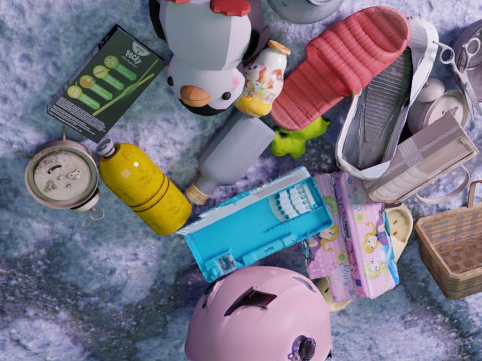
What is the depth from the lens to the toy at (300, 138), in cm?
93.7
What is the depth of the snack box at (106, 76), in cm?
80.3
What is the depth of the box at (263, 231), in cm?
93.6
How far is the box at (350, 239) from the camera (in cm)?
99.9
